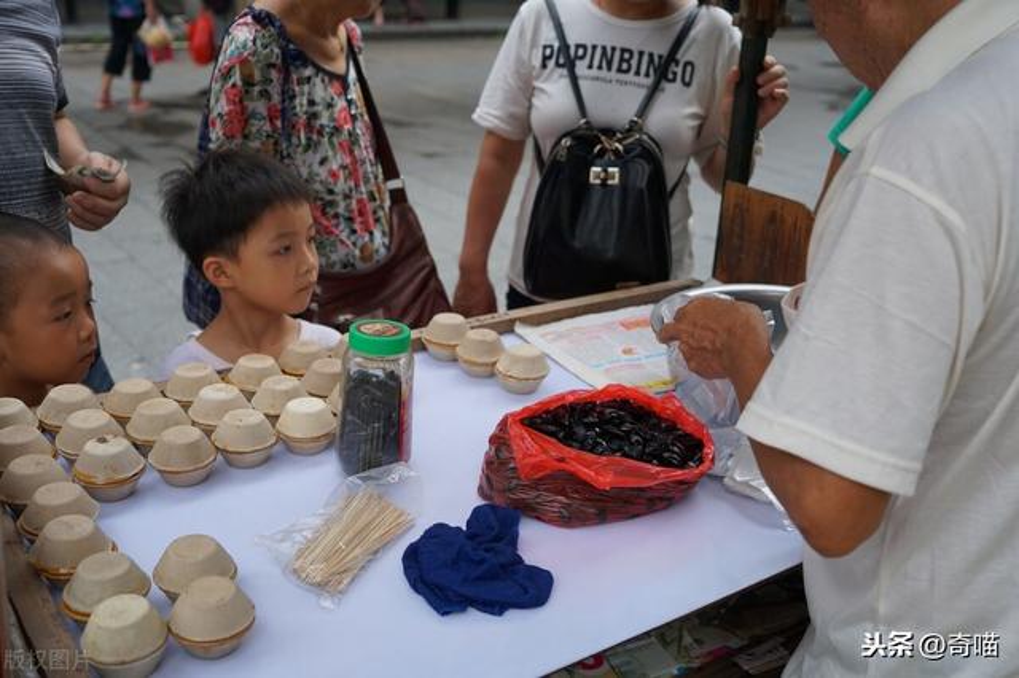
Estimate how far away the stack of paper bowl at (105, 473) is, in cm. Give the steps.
Edge pixels: (72, 468), (145, 468)
Physical span ~ 9.9 cm
Span in pixels = 145 - 72 = 73 px
Focal length ~ 890 px
Depth = focal length * physical span / span in pixels = 890 * 9.9 / 73 = 120.7 cm
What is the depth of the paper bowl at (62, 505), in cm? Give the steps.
Edge pixels: (18, 526), (94, 499)
Physical span ~ 9.9 cm
Span in pixels = sqrt((94 - 18)**2 + (526 - 499)**2) = 81 px
Depth = focal length * physical span / span in pixels = 890 * 9.9 / 81 = 108.8 cm
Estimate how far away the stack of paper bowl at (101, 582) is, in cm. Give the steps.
Edge pixels: (63, 609), (145, 572)
Physical span ~ 9.8 cm
Span in pixels = sqrt((145 - 63)**2 + (609 - 572)**2) = 90 px
Depth = focal length * physical span / span in pixels = 890 * 9.8 / 90 = 96.9 cm
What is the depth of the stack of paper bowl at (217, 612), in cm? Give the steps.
Edge pixels: (169, 617), (255, 617)
Physical span ~ 9.1 cm
Span in pixels = 255 - 169 = 86 px
Depth = focal length * physical span / span in pixels = 890 * 9.1 / 86 = 94.2 cm
